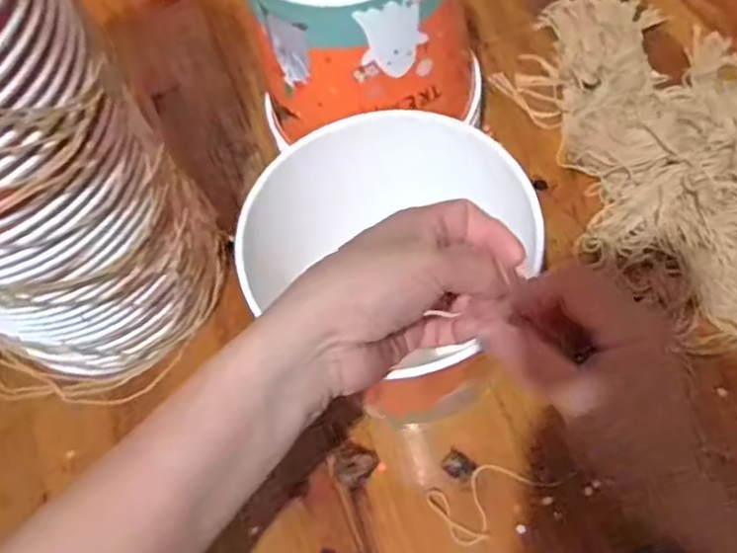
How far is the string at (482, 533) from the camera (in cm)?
45.3
